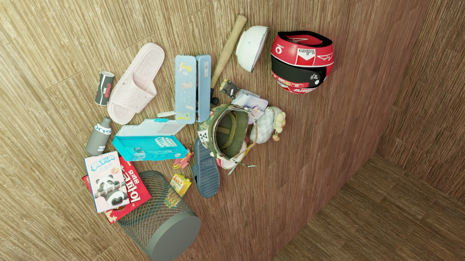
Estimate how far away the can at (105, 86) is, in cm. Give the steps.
Opposite edges: (108, 71), (100, 105)
Actual size ≈ 8.6 cm
Apparent size = √((108 - 100)² + (105 - 71)²) = 35 px
Focal length ≈ 330 px
Depth = focal length · actual size / apparent size = 330 · 8.6 / 35 = 81.1 cm
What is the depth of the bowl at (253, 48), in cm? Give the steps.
Opposite edges: (262, 25), (244, 69)
Actual size ≈ 15.4 cm
Apparent size = √((262 - 244)² + (69 - 25)²) = 48 px
Depth = focal length · actual size / apparent size = 330 · 15.4 / 48 = 105.9 cm
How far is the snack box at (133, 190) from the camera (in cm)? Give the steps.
Opposite edges: (85, 175), (115, 222)
Actual size ≈ 16.1 cm
Apparent size = √((115 - 85)² + (222 - 175)²) = 56 px
Depth = focal length · actual size / apparent size = 330 · 16.1 / 56 = 94.9 cm
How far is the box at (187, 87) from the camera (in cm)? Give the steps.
Opposite edges: (191, 55), (191, 124)
Actual size ≈ 20.6 cm
Apparent size = 124 - 55 = 69 px
Depth = focal length · actual size / apparent size = 330 · 20.6 / 69 = 98.5 cm
